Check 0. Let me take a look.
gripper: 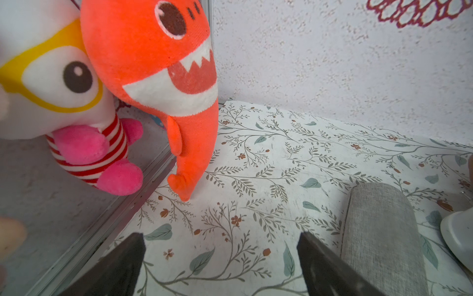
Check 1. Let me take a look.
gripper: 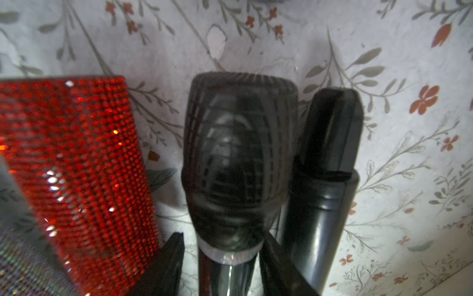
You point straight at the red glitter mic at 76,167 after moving 5.2 cm left and 5.6 cm up.
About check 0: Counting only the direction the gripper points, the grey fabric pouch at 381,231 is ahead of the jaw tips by 5.1 cm.
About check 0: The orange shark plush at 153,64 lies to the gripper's left.
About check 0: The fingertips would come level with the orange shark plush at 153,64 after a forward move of 6.7 cm.
